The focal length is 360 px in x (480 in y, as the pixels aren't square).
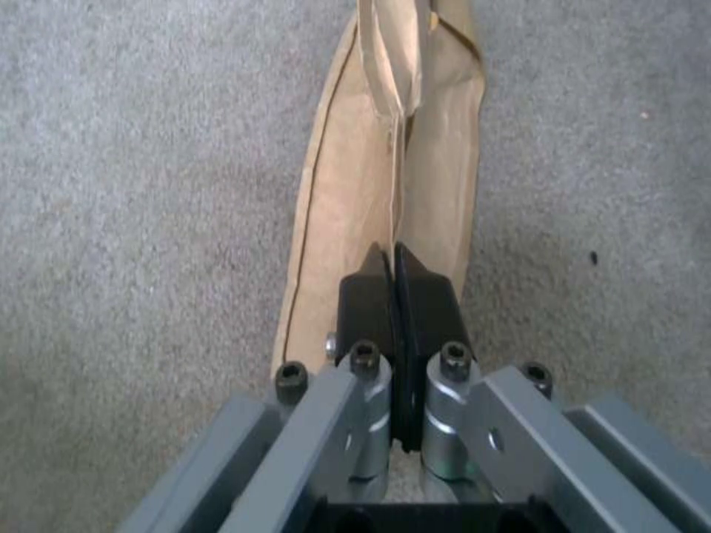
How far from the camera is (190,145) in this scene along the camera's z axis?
20.3 cm

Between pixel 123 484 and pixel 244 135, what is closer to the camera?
pixel 123 484

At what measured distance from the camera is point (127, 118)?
209 millimetres

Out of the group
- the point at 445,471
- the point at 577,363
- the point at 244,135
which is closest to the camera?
the point at 445,471

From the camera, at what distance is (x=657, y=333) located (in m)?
0.164

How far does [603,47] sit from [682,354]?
0.127 meters

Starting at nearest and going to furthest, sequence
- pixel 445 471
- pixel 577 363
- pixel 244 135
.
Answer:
pixel 445 471 → pixel 577 363 → pixel 244 135

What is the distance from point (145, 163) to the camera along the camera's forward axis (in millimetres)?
202

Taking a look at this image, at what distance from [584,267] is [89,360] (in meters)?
0.246

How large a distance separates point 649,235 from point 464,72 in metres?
0.109

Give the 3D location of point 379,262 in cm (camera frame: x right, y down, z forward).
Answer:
(0.9, -0.1, 13.2)

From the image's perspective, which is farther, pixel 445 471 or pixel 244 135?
pixel 244 135

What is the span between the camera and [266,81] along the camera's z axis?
209 mm

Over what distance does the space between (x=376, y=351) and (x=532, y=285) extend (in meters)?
0.113

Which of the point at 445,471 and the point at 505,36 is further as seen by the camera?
the point at 505,36

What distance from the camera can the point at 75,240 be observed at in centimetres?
19.5

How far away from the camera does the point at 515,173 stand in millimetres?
185

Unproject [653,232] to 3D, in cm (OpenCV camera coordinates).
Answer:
(14.6, -1.3, 17.5)

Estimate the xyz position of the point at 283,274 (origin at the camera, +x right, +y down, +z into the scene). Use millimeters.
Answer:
(-37, 3, 184)

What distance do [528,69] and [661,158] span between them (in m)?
0.075

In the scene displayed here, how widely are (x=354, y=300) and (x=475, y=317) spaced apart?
0.082 m

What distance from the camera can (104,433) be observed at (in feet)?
0.559

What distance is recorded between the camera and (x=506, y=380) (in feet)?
0.263
